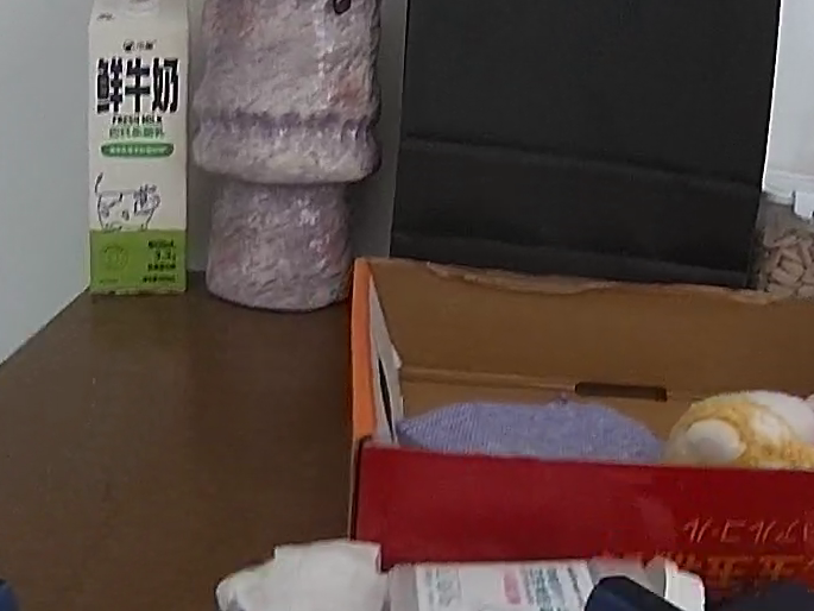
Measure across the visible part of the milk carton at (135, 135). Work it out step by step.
Real size ≈ 6.9 cm
Endpoints: (91, 135), (186, 135)
Size in the image = 186 − 91 = 95 px
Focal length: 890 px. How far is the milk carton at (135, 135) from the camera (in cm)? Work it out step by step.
Depth = focal length × real size / size in the image = 890 × 6.9 / 95 = 64.6 cm
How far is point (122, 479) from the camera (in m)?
0.41
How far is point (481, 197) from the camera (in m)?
0.59
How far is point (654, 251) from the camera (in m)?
0.58
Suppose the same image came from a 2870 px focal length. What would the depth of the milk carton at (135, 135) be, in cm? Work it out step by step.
Depth = focal length × real size / size in the image = 2870 × 6.9 / 95 = 208.5 cm
